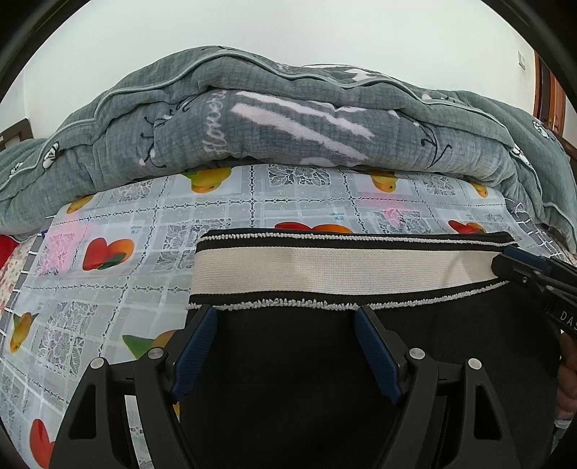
Query: How far is the thick grey quilt located at (289,119) to the point at (126,197)?
Result: Just about 24.4 cm.
Query: which one closer to camera, the cream waistband located at (339,268) or the point at (305,369)?
Result: Looks like the point at (305,369).
Query: At which pixel can you see the fruit-print sheet, and how far away, in cm?
Result: (108,260), 19.2 cm
